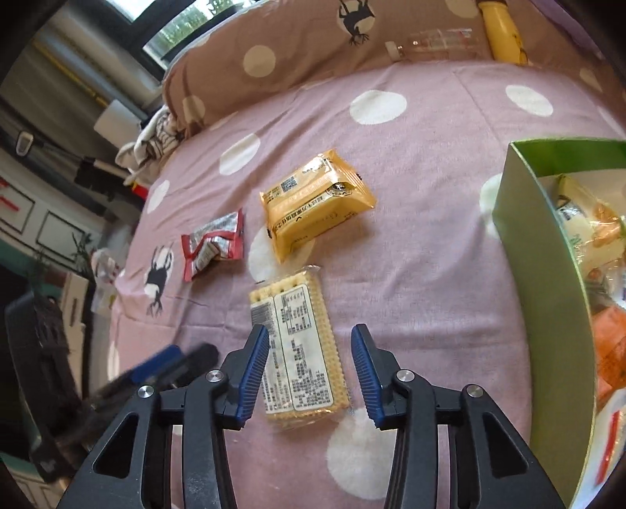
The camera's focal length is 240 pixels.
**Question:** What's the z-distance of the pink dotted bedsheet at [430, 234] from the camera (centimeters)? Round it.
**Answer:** 15

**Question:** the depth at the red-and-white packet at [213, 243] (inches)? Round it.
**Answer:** 9

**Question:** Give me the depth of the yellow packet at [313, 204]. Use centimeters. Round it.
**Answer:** 17

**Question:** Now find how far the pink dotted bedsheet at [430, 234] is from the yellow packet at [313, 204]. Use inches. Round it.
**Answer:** 3

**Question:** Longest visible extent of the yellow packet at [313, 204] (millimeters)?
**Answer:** 84

